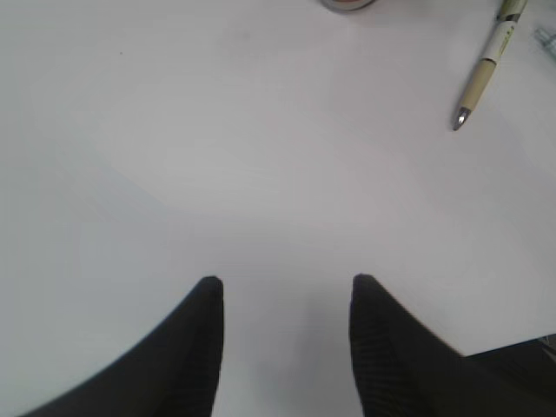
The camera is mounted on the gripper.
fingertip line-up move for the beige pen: 159 millimetres to the right, 76 millimetres up
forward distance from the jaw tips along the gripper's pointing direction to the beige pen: 228 millimetres
